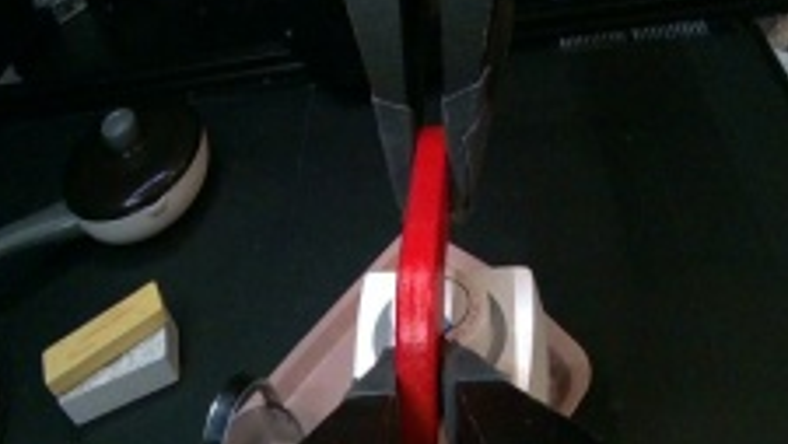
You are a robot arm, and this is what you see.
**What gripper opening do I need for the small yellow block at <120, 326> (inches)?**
0.8 inches.

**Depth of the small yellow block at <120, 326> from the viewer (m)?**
0.307 metres.

